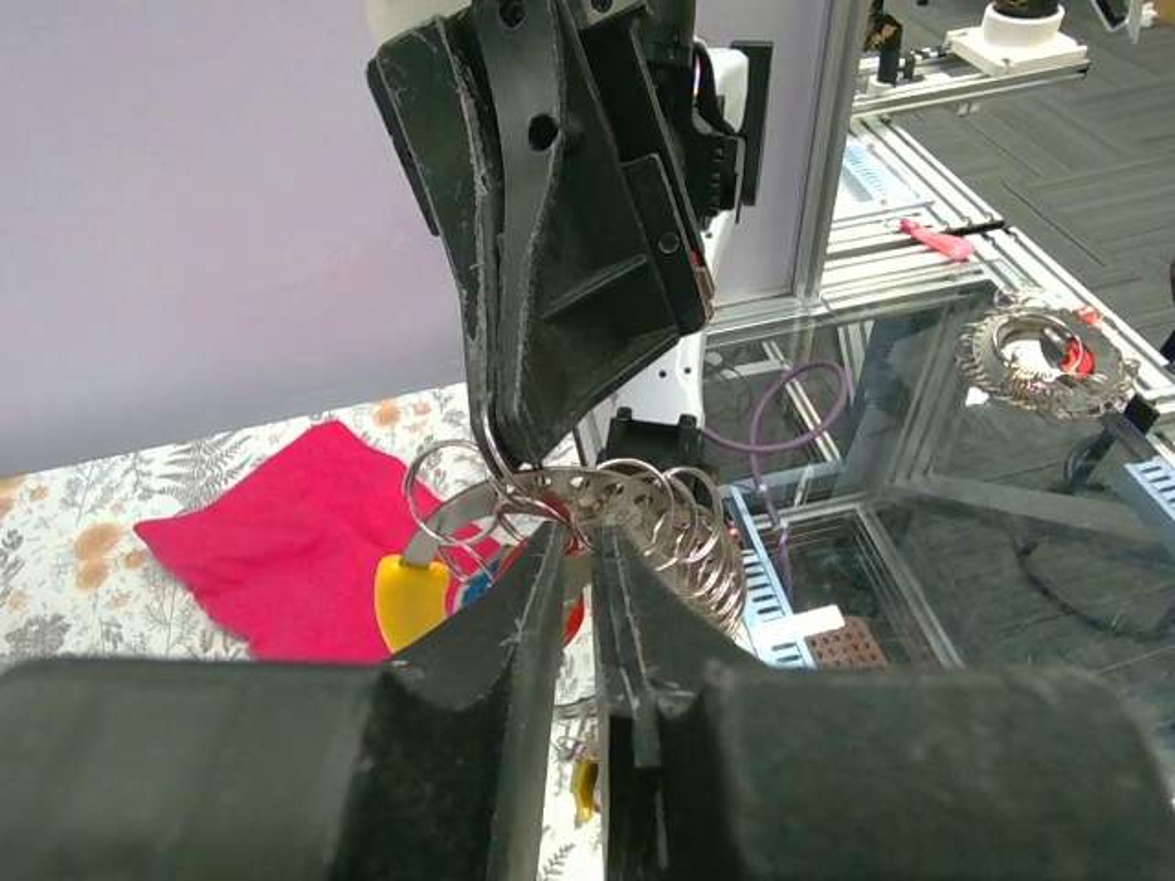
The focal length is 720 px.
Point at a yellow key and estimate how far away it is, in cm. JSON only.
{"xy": [401, 582], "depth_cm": 16.2}
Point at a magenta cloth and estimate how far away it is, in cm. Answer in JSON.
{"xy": [279, 558], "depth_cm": 62.0}
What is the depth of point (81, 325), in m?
0.709
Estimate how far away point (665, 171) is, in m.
0.196
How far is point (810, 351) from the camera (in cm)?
78.2
